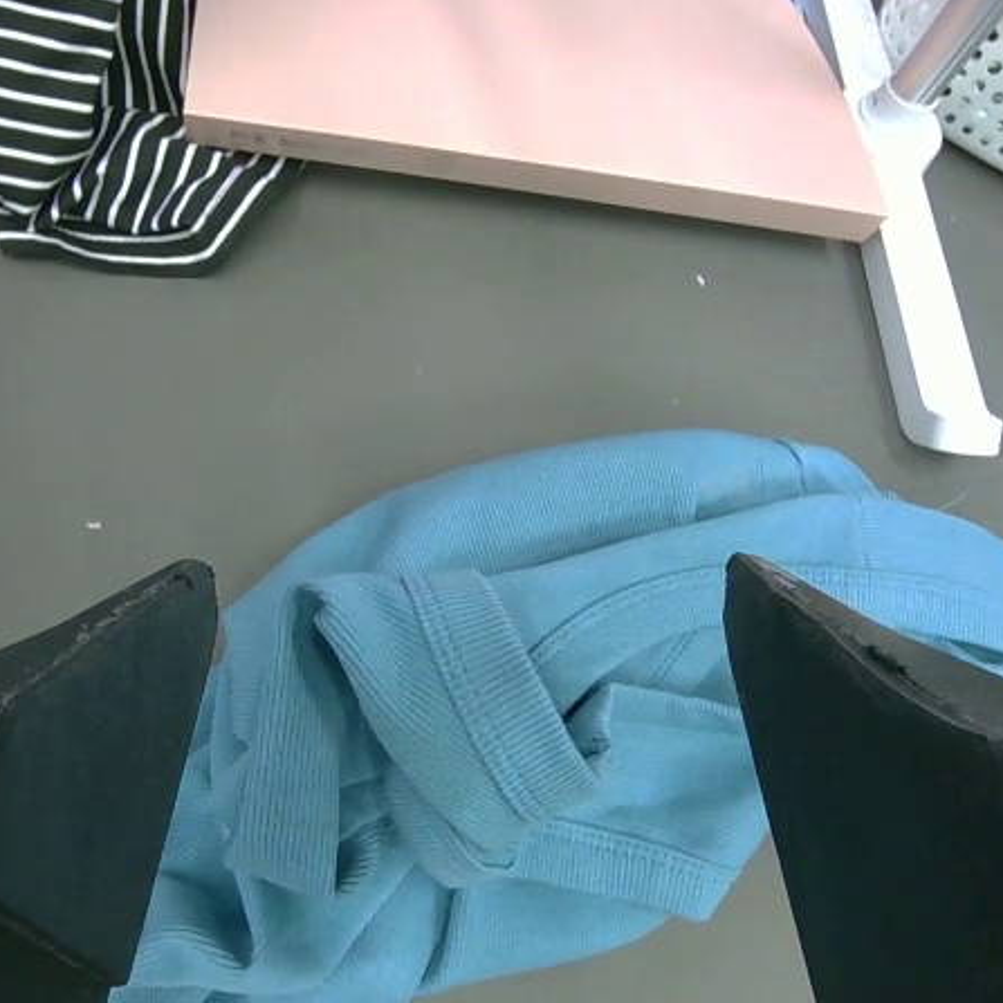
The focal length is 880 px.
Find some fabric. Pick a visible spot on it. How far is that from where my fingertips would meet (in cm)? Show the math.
Where the fingertips would meet: at (465, 579), depth ≈ 14.9 cm
Fabric: at (472, 766), depth ≈ 19.0 cm
Forward = object depth - fingertip depth = 19.0 - 14.9 = 4.1 cm
Right of the fingertips ≈ 0.2 cm
Down from the fingertips ≈ 4.6 cm
Total distance = √(forward² + right² + down²) = √(4.1² + 0.2² + 4.6²) = 6.2 cm
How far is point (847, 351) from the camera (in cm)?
40.0
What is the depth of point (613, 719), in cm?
26.0
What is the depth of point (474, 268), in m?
0.375
